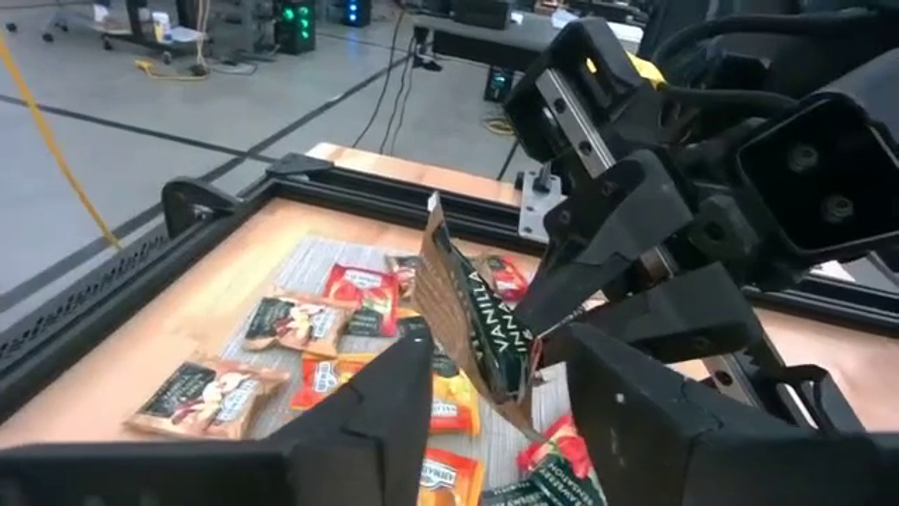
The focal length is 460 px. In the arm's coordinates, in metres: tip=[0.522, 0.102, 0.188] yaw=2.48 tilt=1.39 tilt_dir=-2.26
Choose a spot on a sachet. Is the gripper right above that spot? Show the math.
Sachet: at (471, 316)
Where the gripper would land: below the picture
Offset right in the picture ≈ -0.002 m
Offset up in the picture ≈ 0.027 m
Picture right, in the arm's axes = (cos(yaw), sin(yaw)) = (cos(2.48), sin(2.48)) = (-0.789, 0.614)
Picture up, in the arm's axes = (-sin(yaw), cos(yaw)) = (-0.614, -0.789)
Move = offset right · picture right + offset up · picture up = -0.002 · (-0.789, 0.614) + 0.027 · (-0.614, -0.789) = (-0.015, -0.023) m
Target = tip + move = (0.522, 0.102) + (-0.015, -0.023) = (0.507, 0.079) m
Length of the move = √((-0.015)² + (-0.023)²) = 0.027 m
Lined up (within 0.02 m)? 0.027 ≥ 0.02, so no
